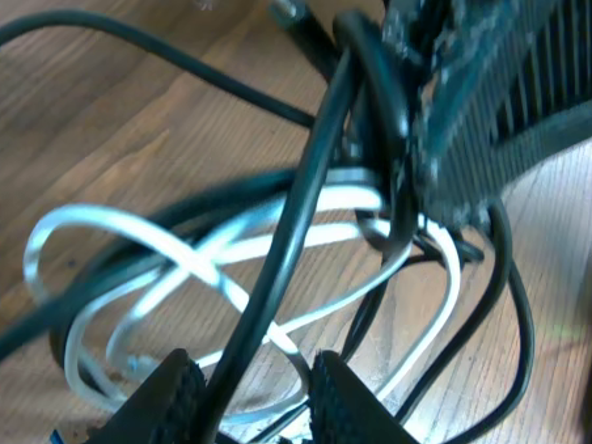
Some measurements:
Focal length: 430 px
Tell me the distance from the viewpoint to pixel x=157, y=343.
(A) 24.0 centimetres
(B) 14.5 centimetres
(A) 24.0 centimetres
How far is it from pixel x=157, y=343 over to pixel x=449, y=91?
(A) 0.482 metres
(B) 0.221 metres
(B) 0.221 metres
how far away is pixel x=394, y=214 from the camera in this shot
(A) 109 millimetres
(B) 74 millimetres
(B) 74 millimetres
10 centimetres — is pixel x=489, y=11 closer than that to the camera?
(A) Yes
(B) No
(A) Yes
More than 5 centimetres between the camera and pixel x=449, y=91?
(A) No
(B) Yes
(B) Yes
